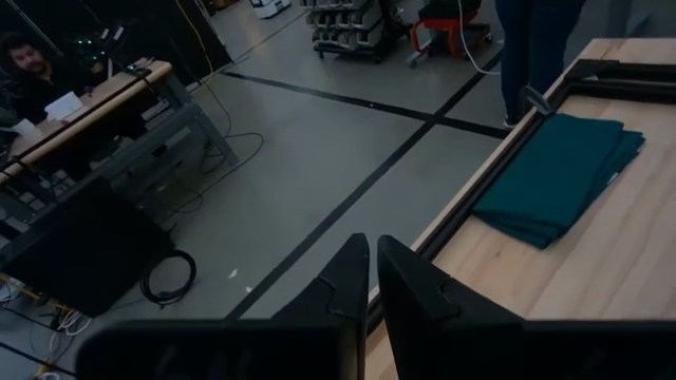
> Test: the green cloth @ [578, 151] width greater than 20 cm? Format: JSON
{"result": false}
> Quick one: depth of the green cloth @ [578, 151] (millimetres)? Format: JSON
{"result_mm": 500}
